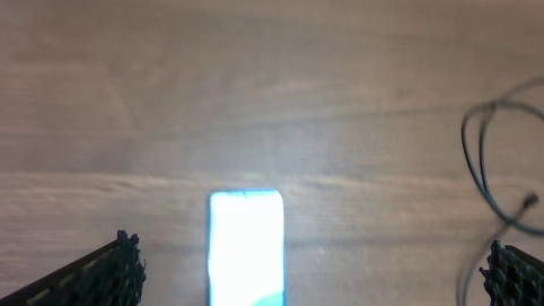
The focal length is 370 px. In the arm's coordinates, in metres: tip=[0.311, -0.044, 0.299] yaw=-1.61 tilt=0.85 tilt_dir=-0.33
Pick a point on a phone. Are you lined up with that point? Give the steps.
Phone: pixel (245, 258)
Spot straight below the gripper: (222, 259)
Gap right in the picture: about 0.023 m
Gap up in the picture: about 0.002 m
Picture right, in the arm's axes = (cos(yaw), sin(yaw)) = (cos(-1.61), sin(-1.61)) = (-0.039, -0.999)
Picture up, in the arm's axes = (-sin(yaw), cos(yaw)) = (0.999, -0.039)
Move = gap right * picture right + gap up * picture up = 0.023 * (-0.039, -0.999) + 0.002 * (0.999, -0.039) = (0.001, -0.023) m
Goal = tip + move = (0.311, -0.044) + (0.001, -0.023) = (0.312, -0.067) m
Distance to move = sqrt(0.001^2 + (-0.023)^2) = 0.023 m
Lined up (within 0.02 m)? 0.023 >= 0.02, so no
